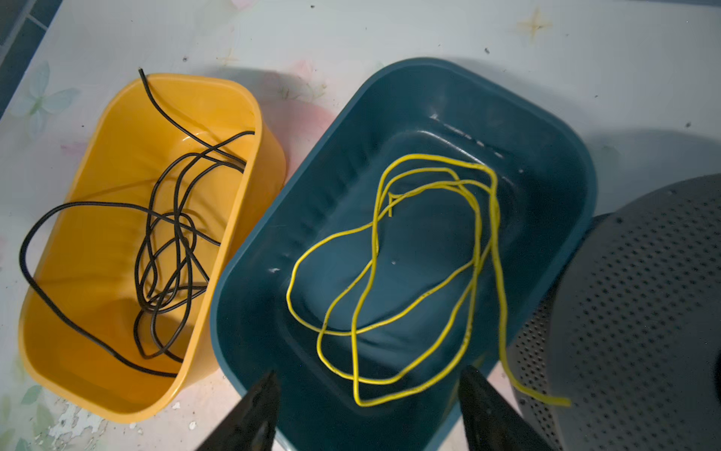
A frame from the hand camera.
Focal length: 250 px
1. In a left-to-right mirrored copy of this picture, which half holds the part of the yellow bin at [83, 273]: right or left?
right
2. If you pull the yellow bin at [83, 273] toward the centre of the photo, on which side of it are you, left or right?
right
